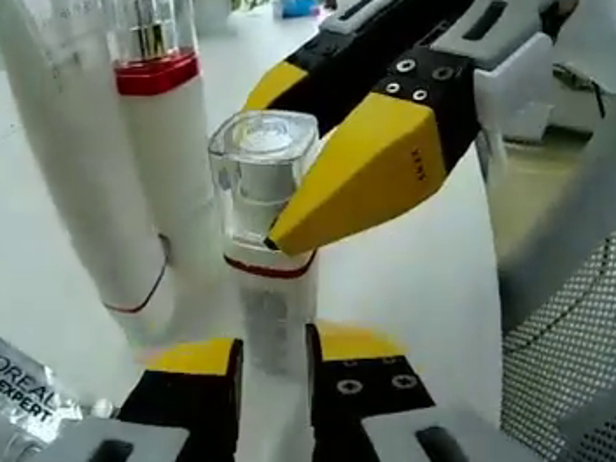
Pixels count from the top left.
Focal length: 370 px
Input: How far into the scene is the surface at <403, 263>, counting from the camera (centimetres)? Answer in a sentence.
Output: The camera is separated from the surface at <403, 263> by 23.3 cm.
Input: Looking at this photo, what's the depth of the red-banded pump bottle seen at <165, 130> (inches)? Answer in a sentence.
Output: The camera sees the red-banded pump bottle seen at <165, 130> at a depth of 5.7 in.
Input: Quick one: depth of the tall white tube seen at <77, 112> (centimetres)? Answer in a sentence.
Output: The camera sees the tall white tube seen at <77, 112> at a depth of 10.1 cm.
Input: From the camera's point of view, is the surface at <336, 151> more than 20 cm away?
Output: no
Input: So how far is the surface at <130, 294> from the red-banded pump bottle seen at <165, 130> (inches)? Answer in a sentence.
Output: The straight-line distance between the surface at <130, 294> and the red-banded pump bottle seen at <165, 130> is 3.0 in.
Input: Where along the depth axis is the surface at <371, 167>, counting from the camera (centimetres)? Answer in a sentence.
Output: The camera is separated from the surface at <371, 167> by 8.8 cm.
